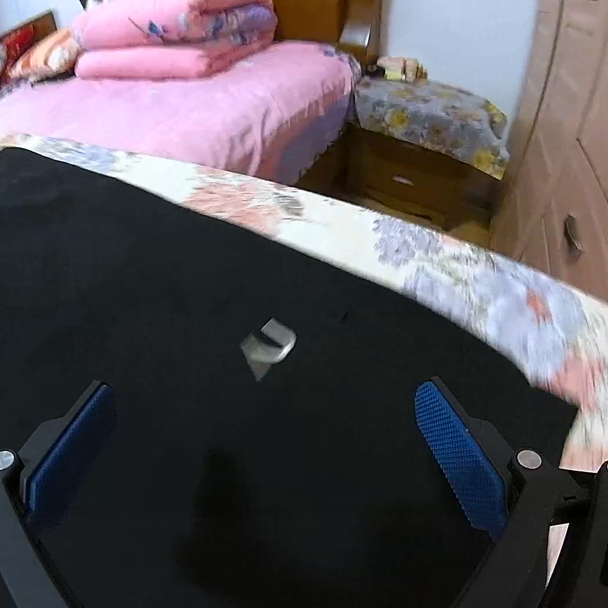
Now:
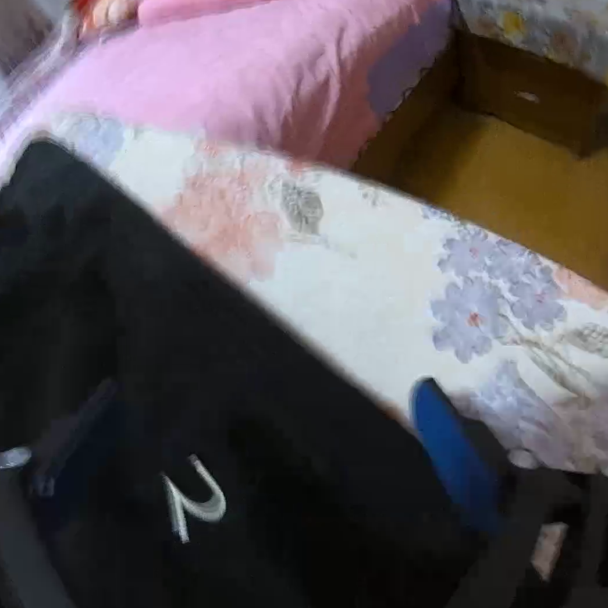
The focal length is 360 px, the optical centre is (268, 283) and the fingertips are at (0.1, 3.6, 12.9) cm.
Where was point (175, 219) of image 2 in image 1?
[193, 205]
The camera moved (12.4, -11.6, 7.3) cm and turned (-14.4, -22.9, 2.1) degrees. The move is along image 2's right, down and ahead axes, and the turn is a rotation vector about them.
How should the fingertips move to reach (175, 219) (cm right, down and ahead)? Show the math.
In image 1: (193, 205)
Lens distortion: small
With the camera's turn undone = (193, 205) rotated by (14.4, 22.9, -2.1) degrees = (335, 102)
Shift in x = 335 - 175 = 160 px
Pixels from centre = 335 - 268 = 67 px
Depth = (focal length * move right - pixels from centre * move ahead) / shift = (360 * 12.4 - 67 * 7.3) / 160 = (4464 - 489.1) / 160 = 3974.9 / 160 = 24.8 cm
Right of the camera ~ -6.7 cm
Down from the camera ~ -4.6 cm
Offset = (right, down, depth) - fingertips = (-6.7, -4.6, 24.8) - (0.1, 3.6, 12.9) = (-6.8, -8.2, 11.9) cm
If I closed now, would that point be between the fingertips? no
